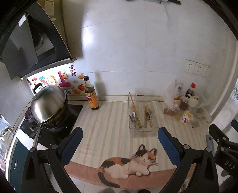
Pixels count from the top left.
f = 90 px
Between the soy sauce bottle located at x=91, y=94 and pixel x=130, y=34, the more distant from the lens is the soy sauce bottle located at x=91, y=94.
The camera is separated from pixel x=165, y=155 by 34cm.
In camera coordinates, the lidded steel wok located at x=47, y=103 has a depth of 37cm.
Pixel x=167, y=121 sits 50cm from the camera.
